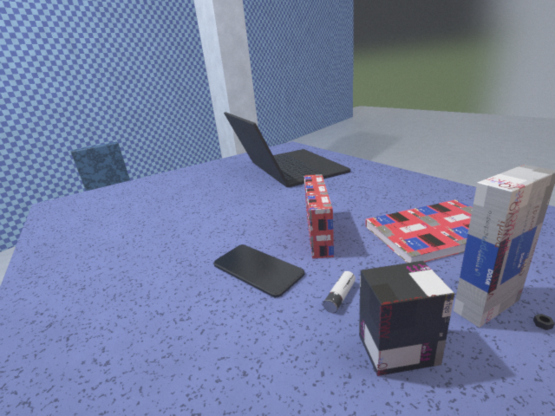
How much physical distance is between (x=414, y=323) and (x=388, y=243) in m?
0.26

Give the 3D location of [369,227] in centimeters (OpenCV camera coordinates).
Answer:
(18.1, 3.8, 59.9)

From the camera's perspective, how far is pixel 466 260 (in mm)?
356

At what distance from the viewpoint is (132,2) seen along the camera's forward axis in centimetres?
228.5

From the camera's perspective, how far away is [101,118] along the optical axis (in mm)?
2286

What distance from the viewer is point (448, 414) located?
11.16 inches

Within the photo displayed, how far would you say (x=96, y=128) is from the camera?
7.457ft

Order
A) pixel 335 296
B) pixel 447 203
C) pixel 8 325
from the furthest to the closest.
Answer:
1. pixel 447 203
2. pixel 8 325
3. pixel 335 296

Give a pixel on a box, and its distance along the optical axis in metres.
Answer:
[319, 217], 0.495 metres

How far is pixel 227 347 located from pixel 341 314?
153 mm

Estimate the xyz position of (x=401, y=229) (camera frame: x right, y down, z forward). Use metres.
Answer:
(0.225, 0.039, 0.557)

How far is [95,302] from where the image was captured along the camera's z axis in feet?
1.57

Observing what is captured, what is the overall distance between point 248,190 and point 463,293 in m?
0.60

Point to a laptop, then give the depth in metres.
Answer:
(286, 161), 1.033 metres

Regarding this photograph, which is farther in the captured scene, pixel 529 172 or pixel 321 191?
pixel 321 191

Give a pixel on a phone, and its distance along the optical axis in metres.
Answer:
(259,269), 0.502 metres

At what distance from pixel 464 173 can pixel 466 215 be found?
2.18m

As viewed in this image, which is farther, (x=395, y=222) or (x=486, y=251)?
(x=395, y=222)

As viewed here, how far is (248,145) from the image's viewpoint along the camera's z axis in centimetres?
96.9

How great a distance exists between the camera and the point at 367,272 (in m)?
0.33
